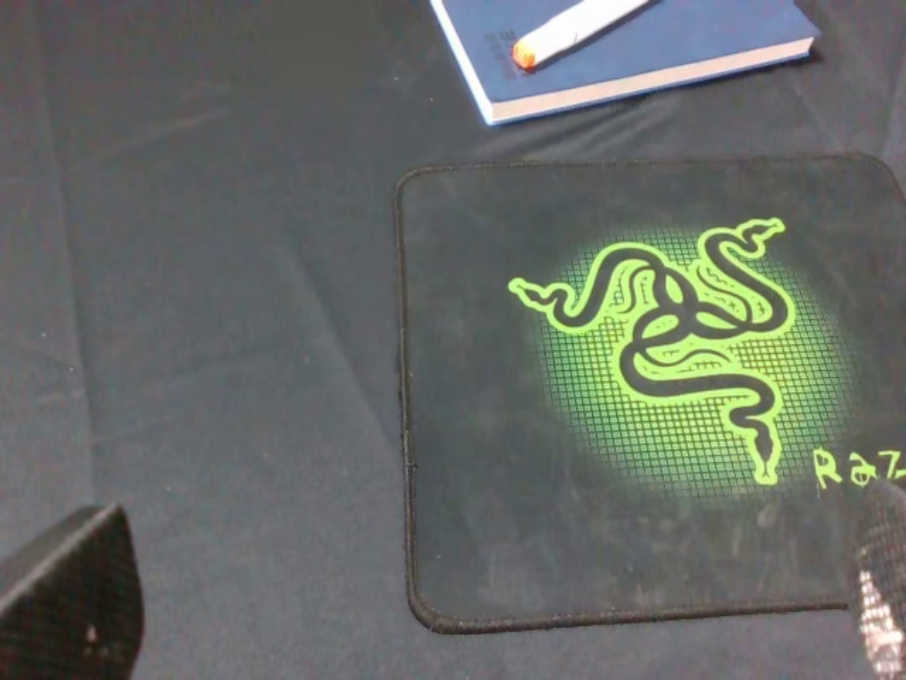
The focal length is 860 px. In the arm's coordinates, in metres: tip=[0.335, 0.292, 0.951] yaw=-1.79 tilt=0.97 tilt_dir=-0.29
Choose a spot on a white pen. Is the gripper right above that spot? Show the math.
White pen: pixel (564, 27)
Spot straight below the gripper: below the image
Gap right in the image ≈ 0.078 m
Gap up in the image ≈ 0.374 m
Image right, in the arm's axes = (cos(yaw), sin(yaw)) = (cos(-1.79), sin(-1.79)) = (-0.217, -0.976)
Image up, in the arm's axes = (-sin(yaw), cos(yaw)) = (0.976, -0.217)
Move = gap right · image right + gap up · image up = 0.078 · (-0.217, -0.976) + 0.374 · (0.976, -0.217) = (0.348, -0.157) m
Target = tip + move = (0.335, 0.292) + (0.348, -0.157) = (0.683, 0.135) m
Distance to move = √(0.348² + (-0.157)²) = 0.382 m
Lined up (within 0.02 m)? 0.382 ≥ 0.02, so no
